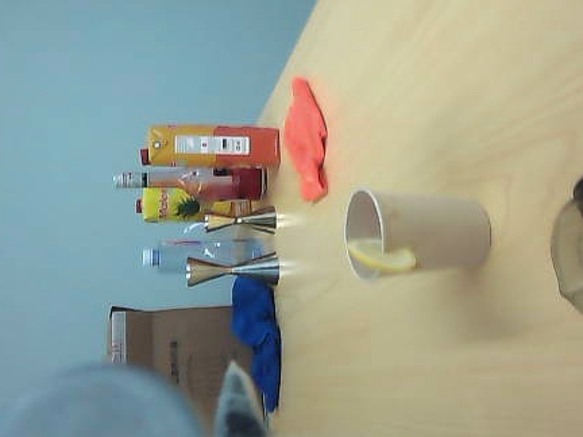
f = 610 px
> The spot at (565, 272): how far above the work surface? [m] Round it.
Its height is 0.05 metres.
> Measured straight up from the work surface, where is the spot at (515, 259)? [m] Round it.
Its height is 0.00 metres.
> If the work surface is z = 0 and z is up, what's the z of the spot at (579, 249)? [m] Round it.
It's 0.05 metres up.
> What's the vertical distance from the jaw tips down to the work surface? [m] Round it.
The drop is 0.27 metres.
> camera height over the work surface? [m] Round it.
The camera is at 0.28 metres.
